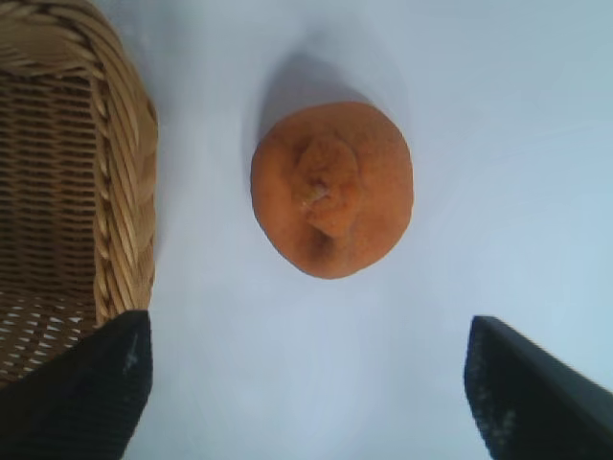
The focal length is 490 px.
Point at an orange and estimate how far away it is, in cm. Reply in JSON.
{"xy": [332, 189], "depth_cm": 19.2}
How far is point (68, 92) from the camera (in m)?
0.260
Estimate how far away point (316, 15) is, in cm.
24.9
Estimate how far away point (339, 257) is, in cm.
22.0
